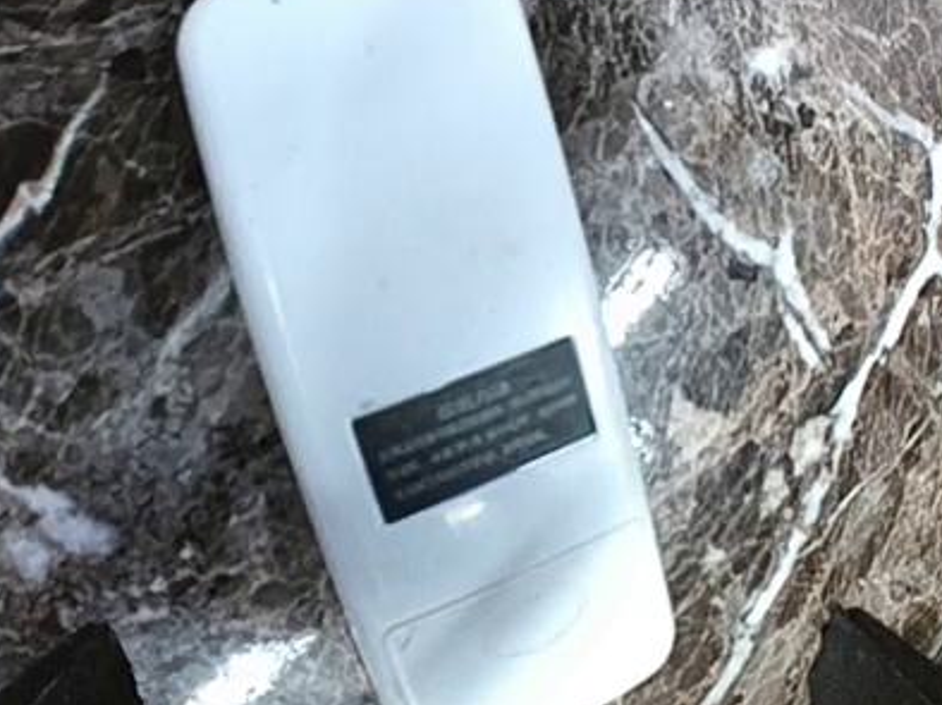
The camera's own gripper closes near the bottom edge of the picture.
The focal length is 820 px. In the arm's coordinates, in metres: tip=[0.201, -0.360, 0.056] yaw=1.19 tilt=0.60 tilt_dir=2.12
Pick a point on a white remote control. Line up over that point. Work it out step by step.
White remote control: at (374, 127)
Spot straight below the gripper: (414, 604)
Error right in the picture ~ -0.005 m
Error up in the picture ~ 0.071 m
Picture right, in the arm's axes = (cos(yaw), sin(yaw)) = (cos(1.19), sin(1.19)) = (0.372, 0.928)
Picture up, in the arm's axes = (-sin(yaw), cos(yaw)) = (-0.928, 0.372)
Move = error right * picture right + error up * picture up = -0.005 * (0.372, 0.928) + 0.071 * (-0.928, 0.372) = (-0.068, 0.022) m
Target = tip + move = (0.201, -0.360) + (-0.068, 0.022) = (0.133, -0.338) m
Distance to move = sqrt((-0.068)**2 + 0.022**2) = 0.071 m
Lined up to begin with (within 0.02 m)? 0.071 >= 0.02, so no
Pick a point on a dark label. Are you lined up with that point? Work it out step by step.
Dark label: at (438, 445)
Spot straight below the gripper: (414, 604)
Error right in the picture ~ 0.004 m
Error up in the picture ~ 0.025 m
Picture right, in the arm's axes = (cos(yaw), sin(yaw)) = (cos(1.19), sin(1.19)) = (0.372, 0.928)
Picture up, in the arm's axes = (-sin(yaw), cos(yaw)) = (-0.928, 0.372)
Move = error right * picture right + error up * picture up = 0.004 * (0.372, 0.928) + 0.025 * (-0.928, 0.372) = (-0.022, 0.013) m
Target = tip + move = (0.201, -0.360) + (-0.022, 0.013) = (0.179, -0.347) m
Distance to move = sqrt((-0.022)**2 + 0.013**2) = 0.026 m
Lined up (within 0.02 m)? 0.026 >= 0.02, so no
